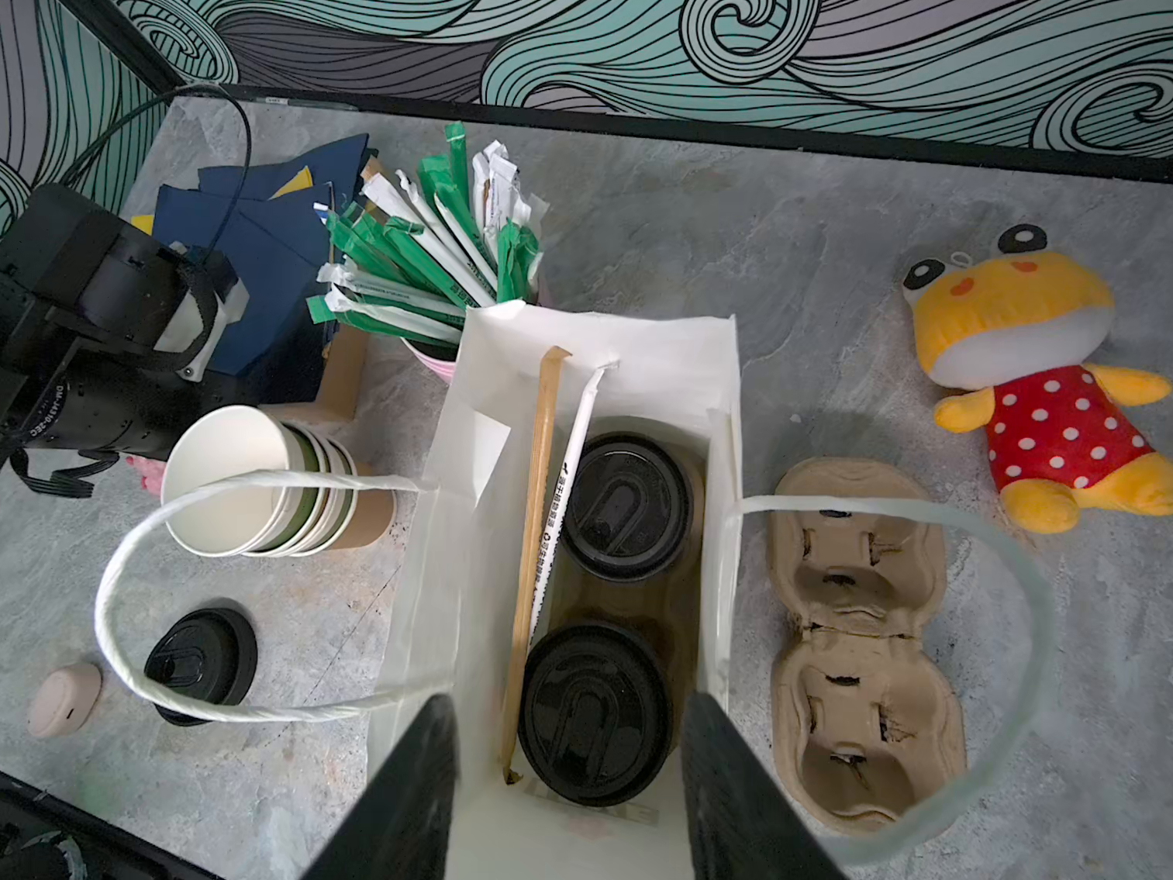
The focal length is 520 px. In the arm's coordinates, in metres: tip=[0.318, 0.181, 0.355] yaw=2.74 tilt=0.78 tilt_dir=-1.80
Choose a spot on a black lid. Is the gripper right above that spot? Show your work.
Black lid: pixel (594, 712)
Going straight down, the gripper lands at: (620, 637)
Gap right in the picture ≈ -0.015 m
Gap up in the picture ≈ -0.034 m
Picture right, in the arm's axes = (cos(yaw), sin(yaw)) = (cos(2.74), sin(2.74)) = (-0.920, 0.391)
Picture up, in the arm's axes = (-sin(yaw), cos(yaw)) = (-0.391, -0.920)
Move = gap right × picture right + gap up × picture up = -0.015 × (-0.920, 0.391) + (-0.034) × (-0.391, -0.920) = (0.027, 0.025) m
Goal = tip + move = (0.318, 0.181) + (0.027, 0.025) = (0.345, 0.206) m
Length of the move = √(0.027² + 0.025²) = 0.037 m
Lined up (within 0.02 m)? 0.037 ≥ 0.02, so no
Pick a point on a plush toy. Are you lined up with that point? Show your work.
Plush toy: pixel (1012, 318)
Going straight down, the gripper lands at: (620, 637)
Gap right in the picture ≈ 0.271 m
Gap up in the picture ≈ 0.191 m
Picture right, in the arm's axes = (cos(yaw), sin(yaw)) = (cos(2.74), sin(2.74)) = (-0.920, 0.391)
Picture up, in the arm's axes = (-sin(yaw), cos(yaw)) = (-0.391, -0.920)
Move = gap right × picture right + gap up × picture up = 0.271 × (-0.920, 0.391) + 0.191 × (-0.391, -0.920) = (-0.324, -0.070) m
Goal = tip + move = (0.318, 0.181) + (-0.324, -0.070) = (-0.006, 0.111) m
Length of the move = √((-0.324)² + (-0.070)²) = 0.331 m
Lined up (within 0.02 m)? 0.331 ≥ 0.02, so no
